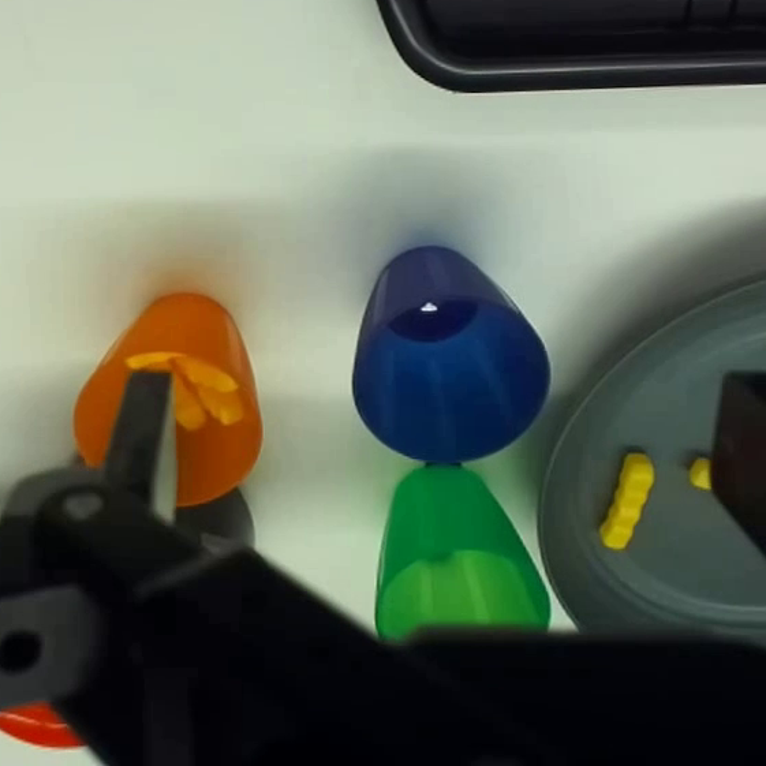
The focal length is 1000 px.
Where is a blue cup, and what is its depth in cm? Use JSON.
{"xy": [451, 372], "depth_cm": 46.2}
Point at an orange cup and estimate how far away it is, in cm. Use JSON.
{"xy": [183, 324], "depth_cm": 44.1}
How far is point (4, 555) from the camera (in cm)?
11.4
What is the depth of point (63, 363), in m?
0.501
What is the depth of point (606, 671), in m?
0.091
